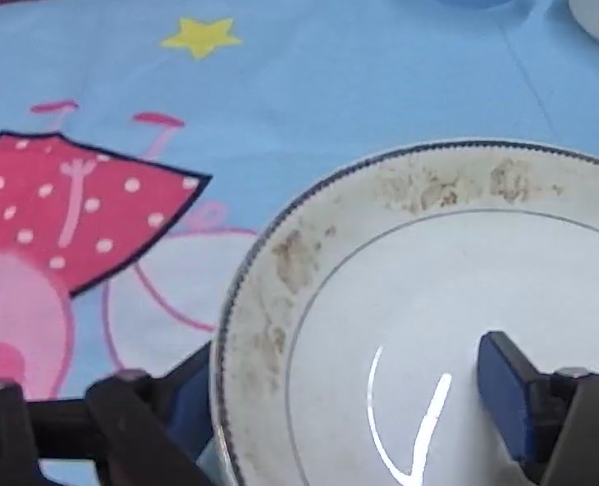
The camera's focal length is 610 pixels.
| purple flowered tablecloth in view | No |
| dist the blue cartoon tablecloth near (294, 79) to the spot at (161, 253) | 13.0 cm |
